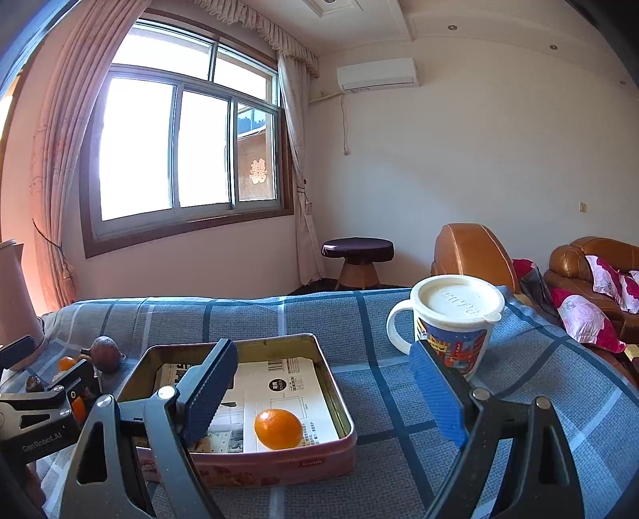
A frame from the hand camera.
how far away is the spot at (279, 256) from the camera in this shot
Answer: ~2.19 metres
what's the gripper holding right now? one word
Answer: Nothing
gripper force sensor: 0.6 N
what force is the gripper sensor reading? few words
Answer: 0.6 N
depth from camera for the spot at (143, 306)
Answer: ~0.31 metres
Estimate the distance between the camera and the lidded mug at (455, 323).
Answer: ~0.18 metres
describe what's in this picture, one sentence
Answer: Robot grippers with blue pads reach over a table with a blue plaid cloth, holding a tray with an orange fruit in it and a lidded white mug, in a living room with a window, a stool and brown leather seats.
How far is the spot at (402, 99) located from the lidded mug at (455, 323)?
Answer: ~2.50 metres
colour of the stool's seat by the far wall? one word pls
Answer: Purple
